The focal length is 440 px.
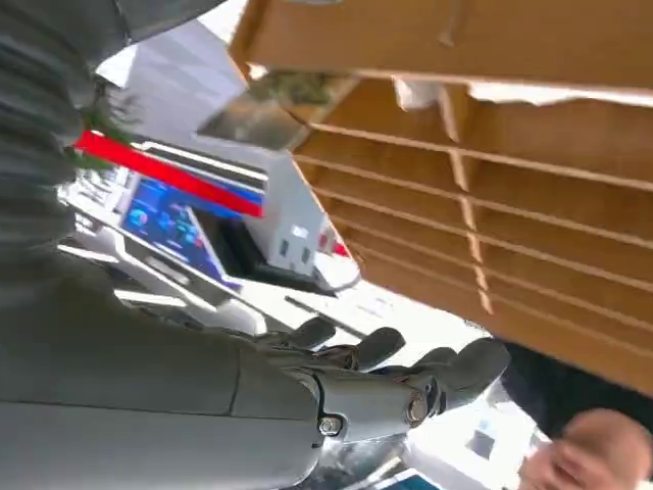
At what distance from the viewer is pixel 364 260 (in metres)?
0.304

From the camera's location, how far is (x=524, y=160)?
14.2 centimetres

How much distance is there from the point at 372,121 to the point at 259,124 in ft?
0.156

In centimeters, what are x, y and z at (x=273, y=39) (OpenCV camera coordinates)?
(-2.1, -8.5, 18.6)

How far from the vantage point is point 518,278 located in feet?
0.659

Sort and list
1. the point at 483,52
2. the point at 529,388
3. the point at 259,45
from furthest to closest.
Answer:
1. the point at 529,388
2. the point at 259,45
3. the point at 483,52

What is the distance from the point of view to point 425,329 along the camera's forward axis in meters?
5.695

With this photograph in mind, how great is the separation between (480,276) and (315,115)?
0.128m

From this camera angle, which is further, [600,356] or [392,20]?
[600,356]

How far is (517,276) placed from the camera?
0.660 feet

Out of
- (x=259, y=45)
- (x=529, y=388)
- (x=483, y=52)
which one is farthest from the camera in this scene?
(x=529, y=388)

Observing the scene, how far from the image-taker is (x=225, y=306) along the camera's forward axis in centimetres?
761.1

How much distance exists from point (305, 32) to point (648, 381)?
8.82 inches

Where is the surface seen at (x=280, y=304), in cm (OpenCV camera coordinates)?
(-70.3, 93.3, 699.1)

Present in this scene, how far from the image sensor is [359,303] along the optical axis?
244.80 inches

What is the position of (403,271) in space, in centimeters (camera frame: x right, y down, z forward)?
(5.1, 1.7, 28.7)

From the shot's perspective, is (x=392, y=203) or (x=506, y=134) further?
(x=392, y=203)

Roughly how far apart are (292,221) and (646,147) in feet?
4.195

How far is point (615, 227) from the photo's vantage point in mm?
143

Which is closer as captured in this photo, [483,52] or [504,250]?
[483,52]

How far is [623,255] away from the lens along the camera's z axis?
159 mm

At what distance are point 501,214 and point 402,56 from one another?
86mm

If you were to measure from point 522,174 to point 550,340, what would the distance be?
0.112 meters
